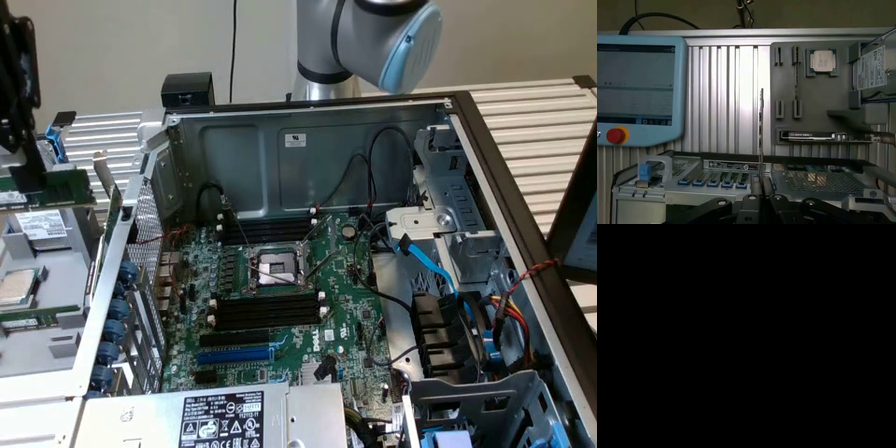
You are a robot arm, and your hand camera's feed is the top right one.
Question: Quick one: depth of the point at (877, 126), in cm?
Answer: 38.4

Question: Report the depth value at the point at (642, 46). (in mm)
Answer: 377

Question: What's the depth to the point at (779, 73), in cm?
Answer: 38.5

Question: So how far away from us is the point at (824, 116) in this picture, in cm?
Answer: 38.3

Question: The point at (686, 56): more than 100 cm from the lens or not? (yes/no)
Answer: No

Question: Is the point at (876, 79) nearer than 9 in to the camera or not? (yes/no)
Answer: No

